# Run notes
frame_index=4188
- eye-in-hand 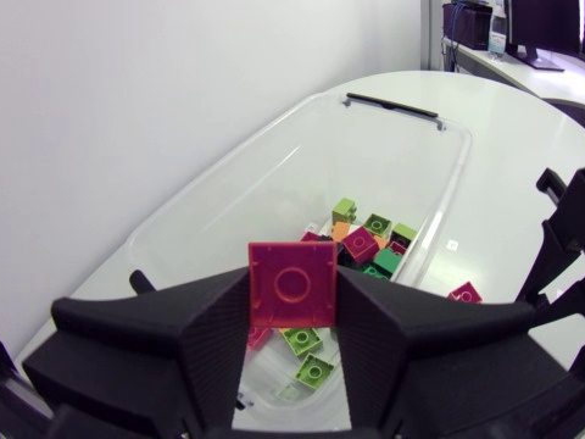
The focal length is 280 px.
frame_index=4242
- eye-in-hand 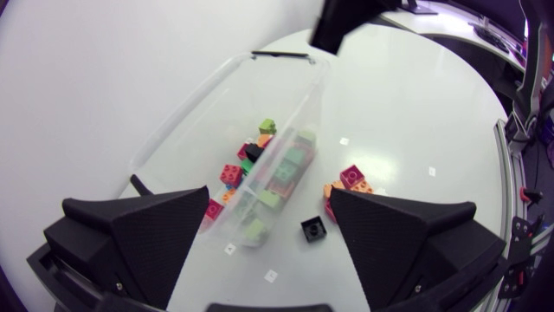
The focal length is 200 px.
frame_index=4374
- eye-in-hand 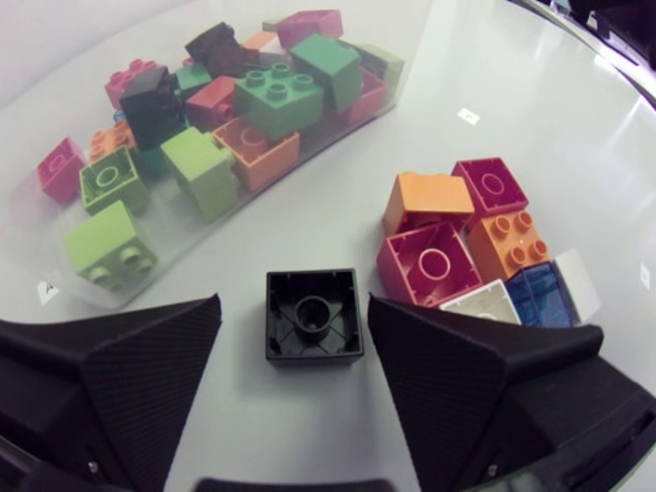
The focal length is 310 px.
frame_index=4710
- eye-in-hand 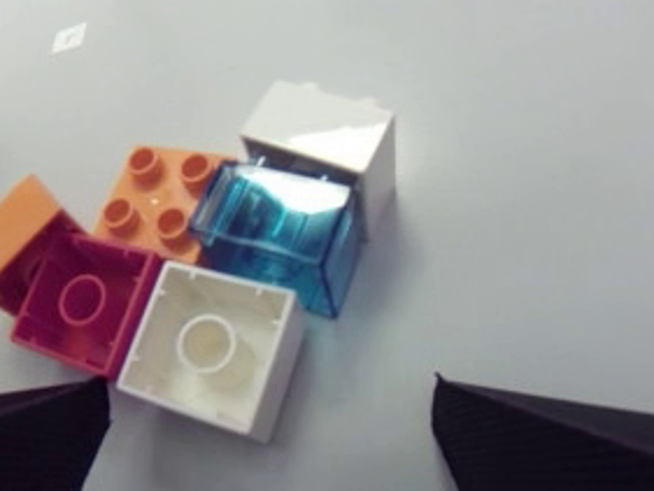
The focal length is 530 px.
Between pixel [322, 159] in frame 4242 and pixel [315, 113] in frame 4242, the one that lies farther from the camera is pixel [322, 159] in frame 4242.
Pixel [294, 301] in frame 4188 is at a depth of 9.7 centimeters.
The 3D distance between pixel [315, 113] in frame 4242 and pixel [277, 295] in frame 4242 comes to 28.5 centimeters.
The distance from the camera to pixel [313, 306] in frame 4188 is 9.6 centimeters.
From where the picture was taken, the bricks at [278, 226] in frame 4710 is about 11.0 centimeters away.
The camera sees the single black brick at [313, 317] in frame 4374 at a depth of 10.8 centimeters.
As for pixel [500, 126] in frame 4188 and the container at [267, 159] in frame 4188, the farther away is pixel [500, 126] in frame 4188.
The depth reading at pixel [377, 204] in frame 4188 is 36.4 centimeters.
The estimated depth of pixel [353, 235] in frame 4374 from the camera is 14.4 centimeters.
